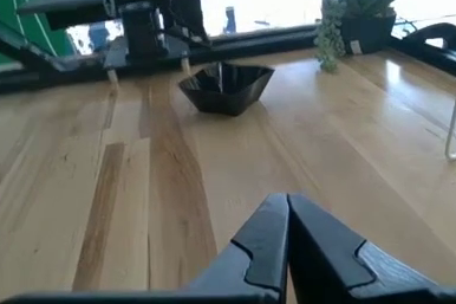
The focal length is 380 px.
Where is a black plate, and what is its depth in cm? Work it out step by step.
Location: (227, 82)
Edge pixels: (179, 84), (261, 92)
Size in pixels = sqrt((261 - 179)^2 + (92 - 84)^2) = 82 px
Real size ≈ 9.7 cm
Distance from the camera = focal length * real size / size in pixels = 380 * 9.7 / 82 = 45.0 cm
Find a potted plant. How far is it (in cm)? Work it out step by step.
Location: (358, 18)
Edge pixels: (323, 10), (392, 25)
Size in pixels = sqrt((392 - 323)^2 + (25 - 10)^2) = 71 px
Real size ≈ 10.2 cm
Distance from the camera = focal length * real size / size in pixels = 380 * 10.2 / 71 = 54.6 cm
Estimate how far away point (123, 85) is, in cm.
54.0
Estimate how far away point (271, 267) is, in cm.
6.4
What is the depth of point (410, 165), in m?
0.311
